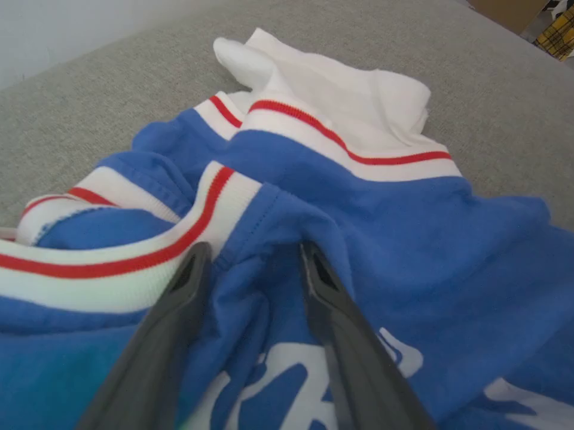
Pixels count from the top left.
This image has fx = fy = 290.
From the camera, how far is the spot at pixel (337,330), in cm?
Its depth is about 7.4 cm.
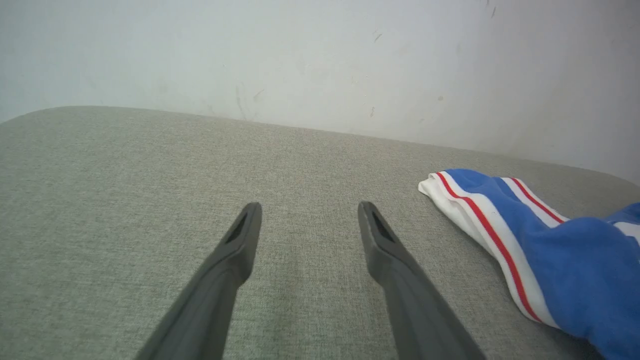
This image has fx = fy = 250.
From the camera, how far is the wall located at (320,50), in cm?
Its depth is about 43.1 cm.
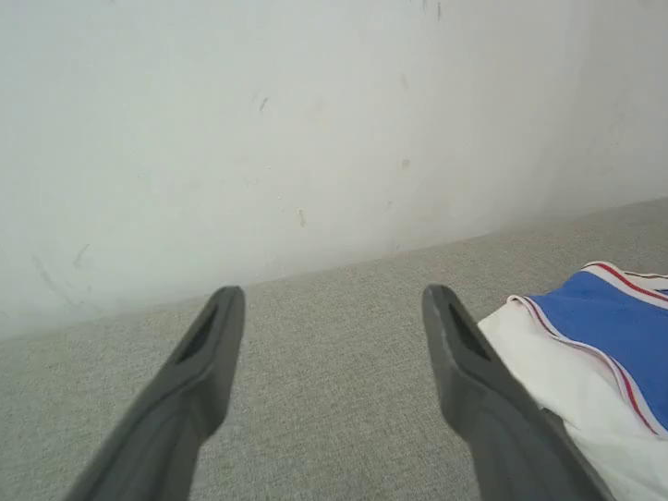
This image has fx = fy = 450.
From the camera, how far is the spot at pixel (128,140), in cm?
Its depth is about 41.6 cm.
